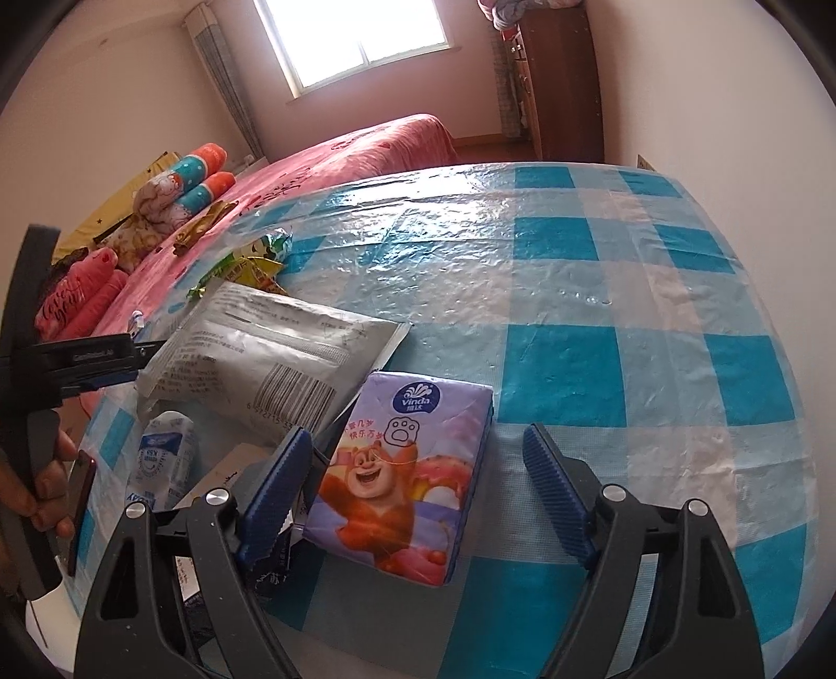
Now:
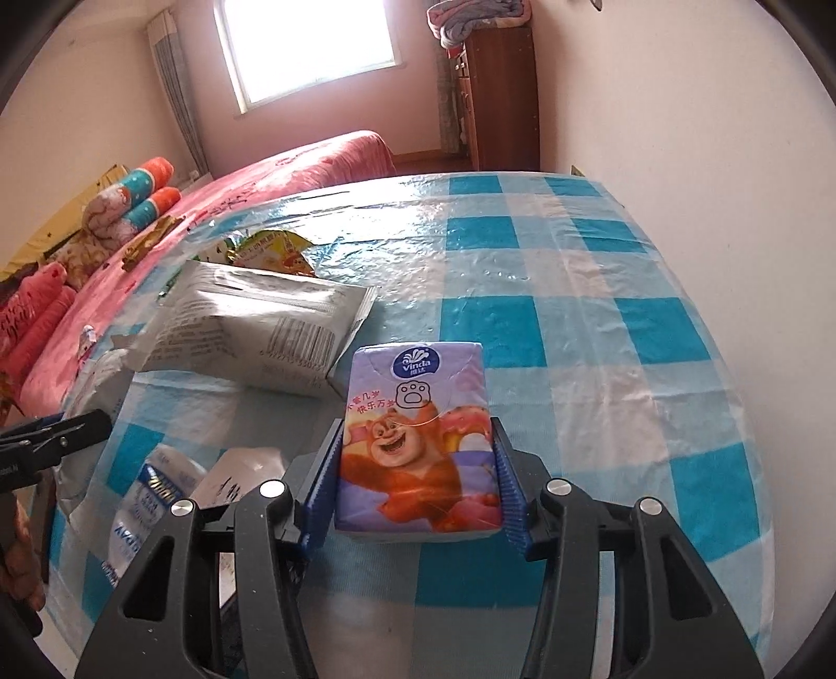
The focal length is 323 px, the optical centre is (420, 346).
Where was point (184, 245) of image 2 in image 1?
[227, 237]
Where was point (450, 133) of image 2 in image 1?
[510, 117]
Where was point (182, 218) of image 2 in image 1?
[235, 203]
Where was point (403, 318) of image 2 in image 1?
[460, 348]
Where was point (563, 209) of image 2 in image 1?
[643, 212]
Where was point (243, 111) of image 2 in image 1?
[296, 96]
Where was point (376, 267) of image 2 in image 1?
[432, 276]
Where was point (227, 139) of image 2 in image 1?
[281, 124]
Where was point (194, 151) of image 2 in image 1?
[248, 136]
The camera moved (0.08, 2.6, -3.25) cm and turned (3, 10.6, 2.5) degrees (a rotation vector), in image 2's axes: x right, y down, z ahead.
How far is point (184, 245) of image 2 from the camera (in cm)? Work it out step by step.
In image 1: (227, 237)
Lens distortion: too large to triangulate
Depth: about 36.5 cm
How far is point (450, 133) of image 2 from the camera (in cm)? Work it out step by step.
In image 1: (510, 117)
Lens distortion: too large to triangulate
Depth: about 208.4 cm
